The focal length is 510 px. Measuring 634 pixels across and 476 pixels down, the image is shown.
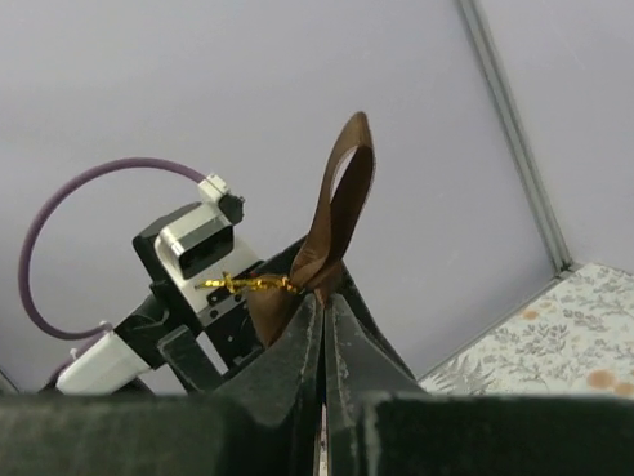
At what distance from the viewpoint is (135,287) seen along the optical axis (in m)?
0.840

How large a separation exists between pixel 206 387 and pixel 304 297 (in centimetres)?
21.0

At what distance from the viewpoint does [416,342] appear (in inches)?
41.40

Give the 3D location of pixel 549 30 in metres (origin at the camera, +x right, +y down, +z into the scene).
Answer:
(0.375, -0.334, 0.799)

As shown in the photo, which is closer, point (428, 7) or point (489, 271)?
point (428, 7)

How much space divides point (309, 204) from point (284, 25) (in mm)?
305

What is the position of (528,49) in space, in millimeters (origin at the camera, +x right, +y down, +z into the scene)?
(367, -326, 861)

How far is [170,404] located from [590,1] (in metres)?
0.859

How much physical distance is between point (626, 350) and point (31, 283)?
0.942 meters

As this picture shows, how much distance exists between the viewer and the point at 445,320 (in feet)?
3.504

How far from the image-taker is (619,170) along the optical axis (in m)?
0.833

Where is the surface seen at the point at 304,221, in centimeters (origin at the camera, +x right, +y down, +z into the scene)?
(-2.2, -3.0, 91.6)

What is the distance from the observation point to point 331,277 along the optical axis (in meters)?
0.135

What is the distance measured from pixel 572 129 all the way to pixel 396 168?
317 mm

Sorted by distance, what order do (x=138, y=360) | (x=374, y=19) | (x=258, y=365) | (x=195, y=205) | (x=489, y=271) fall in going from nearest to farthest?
(x=258, y=365)
(x=195, y=205)
(x=138, y=360)
(x=374, y=19)
(x=489, y=271)

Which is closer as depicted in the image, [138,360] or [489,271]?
[138,360]

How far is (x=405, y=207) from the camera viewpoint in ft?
3.218

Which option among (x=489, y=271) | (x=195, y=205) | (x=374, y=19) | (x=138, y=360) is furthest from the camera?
(x=489, y=271)

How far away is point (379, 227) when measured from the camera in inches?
38.33

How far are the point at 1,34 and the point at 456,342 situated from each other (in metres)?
0.932

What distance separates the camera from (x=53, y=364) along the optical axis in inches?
33.10

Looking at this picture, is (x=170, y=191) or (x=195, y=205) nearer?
(x=195, y=205)

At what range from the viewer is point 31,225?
78.3 cm
